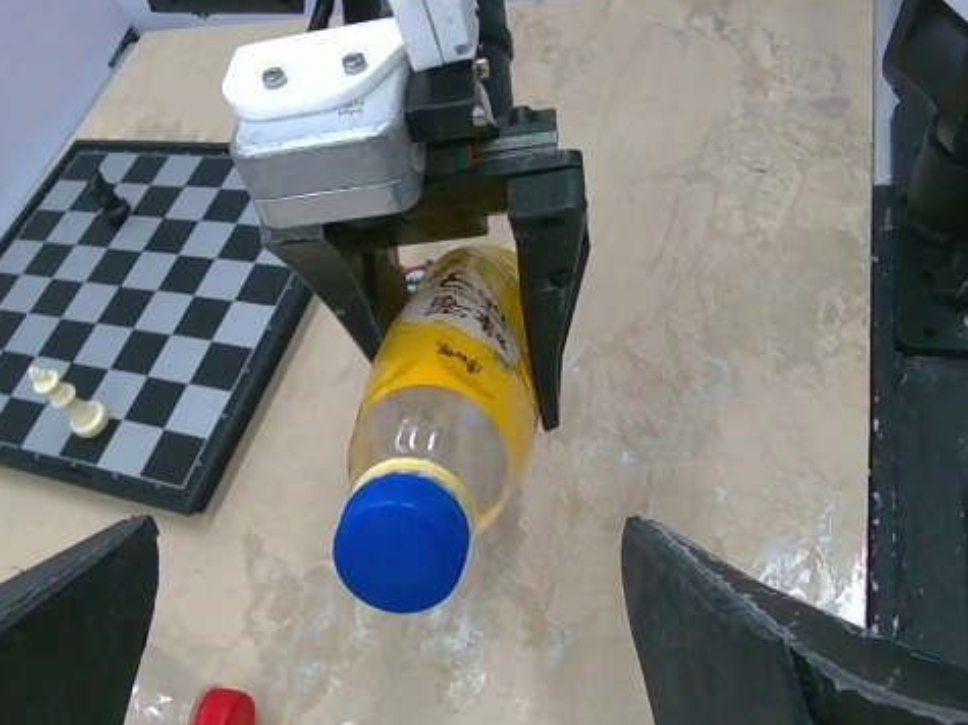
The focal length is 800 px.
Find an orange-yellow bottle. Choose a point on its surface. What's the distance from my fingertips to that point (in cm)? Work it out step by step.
Where the fingertips would meet: at (386, 541), depth: about 14.8 cm
Orange-yellow bottle: at (447, 422), depth: about 21.0 cm
Ahead = object depth - fingertip depth = 21.0 - 14.8 = 6.2 cm
Right of the fingertips: about 1.2 cm
Down from the fingertips: about -2.1 cm
Total distance = sqrt(ahead^2 + right^2 + down^2) = sqrt(6.2^2 + 1.2^2 + (-2.1)^2) = 6.7 cm
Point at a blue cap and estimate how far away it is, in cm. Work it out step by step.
Position in the image: (406, 530)
Edge pixels: (380, 607), (424, 477)
Apparent size = sqrt((424 - 380)^2 + (607 - 477)^2) = 137 px
True size: about 3.2 cm
Depth = focal length * true size / apparent size = 800 * 3.2 / 137 = 18.7 cm
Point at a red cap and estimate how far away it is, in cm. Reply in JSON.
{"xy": [225, 717], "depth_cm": 38.2}
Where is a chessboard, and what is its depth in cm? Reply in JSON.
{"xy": [166, 312], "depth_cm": 57.6}
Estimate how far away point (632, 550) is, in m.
0.141
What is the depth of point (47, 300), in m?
0.618
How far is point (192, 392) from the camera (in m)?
0.529
